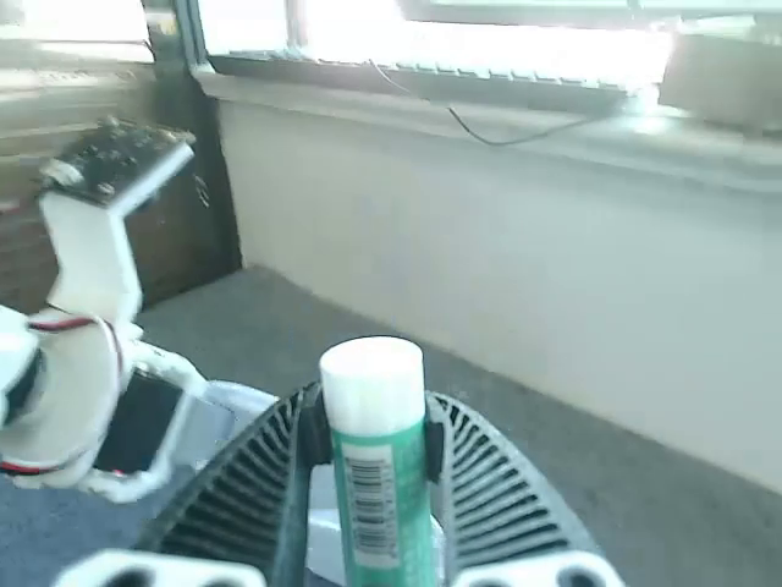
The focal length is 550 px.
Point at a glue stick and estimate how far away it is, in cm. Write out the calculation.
Position in the image: (370, 376)
Endpoints: (334, 466), (425, 460)
Apparent size = sqrt((425 - 334)^2 + (466 - 460)^2) = 91 px
Real size ≈ 1.9 cm
Distance = focal length * real size / apparent size = 550 * 1.9 / 91 = 11.5 cm
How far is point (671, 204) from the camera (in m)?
0.412
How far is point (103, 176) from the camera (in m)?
0.161
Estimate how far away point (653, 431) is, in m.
0.500
